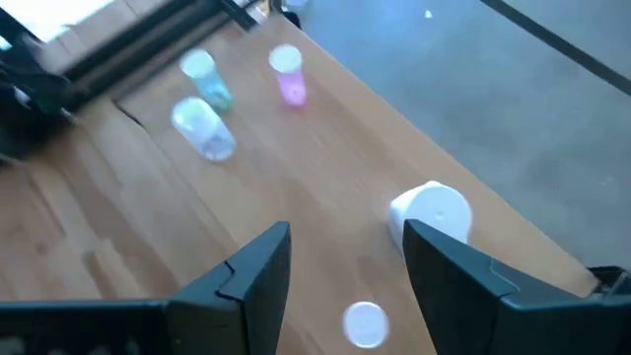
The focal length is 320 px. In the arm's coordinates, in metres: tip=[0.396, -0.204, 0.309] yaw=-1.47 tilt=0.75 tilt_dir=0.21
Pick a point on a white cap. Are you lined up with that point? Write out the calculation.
White cap: at (365, 315)
Going straight down, the gripper lands at: (354, 277)
Error right in the picture ≈ 0.006 m
Error up in the picture ≈ -0.028 m
Picture right, in the arm's axes = (cos(yaw), sin(yaw)) = (cos(-1.47), sin(-1.47)) = (0.101, -0.995)
Picture up, in the arm's axes = (-sin(yaw), cos(yaw)) = (0.995, 0.101)
Move = error right × picture right + error up × picture up = 0.006 × (0.101, -0.995) + (-0.028) × (0.995, 0.101) = (-0.027, -0.009) m
Target = tip + move = (0.396, -0.204) + (-0.027, -0.009) = (0.369, -0.213) m
Distance to move = √((-0.027)² + (-0.009)²) = 0.028 m
Lined up (within 0.02 m)? 0.028 ≥ 0.02, so no
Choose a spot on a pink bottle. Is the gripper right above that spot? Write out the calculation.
Pink bottle: at (286, 57)
Going straight down, the gripper lands at: (354, 277)
Error right in the picture ≈ -0.051 m
Error up in the picture ≈ 0.171 m
Picture right, in the arm's axes = (cos(yaw), sin(yaw)) = (cos(-1.47), sin(-1.47)) = (0.101, -0.995)
Picture up, in the arm's axes = (-sin(yaw), cos(yaw)) = (0.995, 0.101)
Move = error right × picture right + error up × picture up = -0.051 × (0.101, -0.995) + 0.171 × (0.995, 0.101) = (0.165, 0.068) m
Target = tip + move = (0.396, -0.204) + (0.165, 0.068) = (0.561, -0.136) m
Distance to move = √(0.165² + 0.068²) = 0.178 m
Lined up (within 0.02 m)? 0.178 ≥ 0.02, so no
